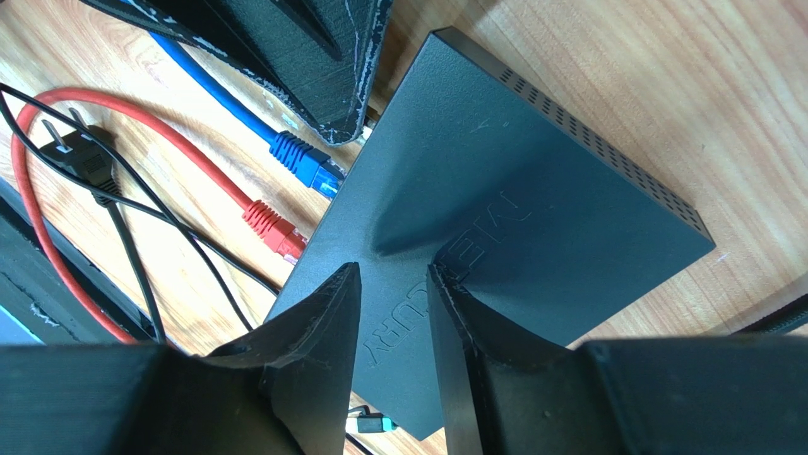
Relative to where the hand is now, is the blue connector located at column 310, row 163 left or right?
left

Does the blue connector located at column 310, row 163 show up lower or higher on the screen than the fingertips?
higher

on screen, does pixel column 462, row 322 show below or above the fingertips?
below

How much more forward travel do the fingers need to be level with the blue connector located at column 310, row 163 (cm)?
4.0 centimeters

